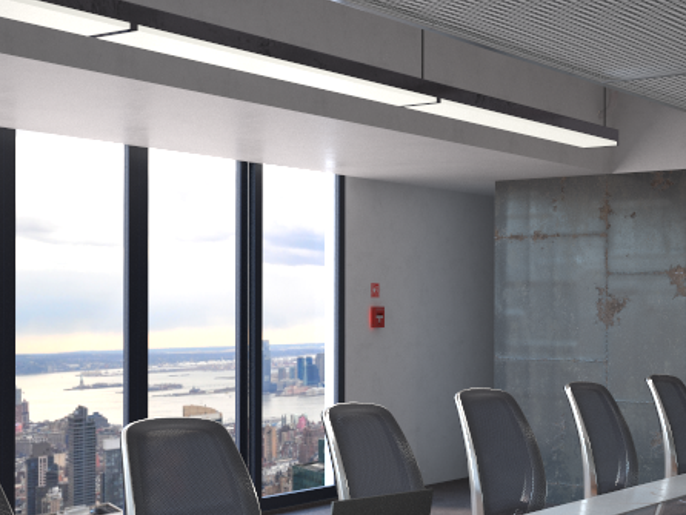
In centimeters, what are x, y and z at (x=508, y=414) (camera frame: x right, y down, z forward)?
(70, 67, 580)

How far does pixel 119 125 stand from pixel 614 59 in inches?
152

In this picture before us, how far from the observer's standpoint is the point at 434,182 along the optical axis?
1110 cm

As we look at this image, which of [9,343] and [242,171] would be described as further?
[242,171]

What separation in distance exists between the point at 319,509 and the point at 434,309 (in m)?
2.40

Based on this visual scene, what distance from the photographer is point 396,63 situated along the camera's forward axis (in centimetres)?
797

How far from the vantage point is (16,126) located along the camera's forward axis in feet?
25.4

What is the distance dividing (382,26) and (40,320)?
270 cm

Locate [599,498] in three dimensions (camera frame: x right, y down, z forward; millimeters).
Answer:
(1017, 960, 5416)

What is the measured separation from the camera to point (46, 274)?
830 centimetres

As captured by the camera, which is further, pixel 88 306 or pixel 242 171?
pixel 242 171

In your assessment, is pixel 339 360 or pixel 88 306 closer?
pixel 88 306

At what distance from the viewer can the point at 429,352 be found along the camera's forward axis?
38.6 ft

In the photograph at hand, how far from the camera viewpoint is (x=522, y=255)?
35.5 feet

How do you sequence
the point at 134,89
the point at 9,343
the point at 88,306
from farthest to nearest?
the point at 88,306 → the point at 9,343 → the point at 134,89

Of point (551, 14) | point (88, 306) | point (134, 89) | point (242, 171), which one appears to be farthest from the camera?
point (242, 171)

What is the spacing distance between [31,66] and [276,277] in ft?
14.5

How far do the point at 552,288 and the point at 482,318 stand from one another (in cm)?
192

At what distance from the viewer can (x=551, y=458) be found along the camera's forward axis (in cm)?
1062

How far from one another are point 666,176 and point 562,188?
0.85 m

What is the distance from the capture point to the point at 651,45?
4.25 m

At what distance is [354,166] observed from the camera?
32.5ft

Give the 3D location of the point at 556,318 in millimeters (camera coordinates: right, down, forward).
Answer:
(1654, 481, 10643)
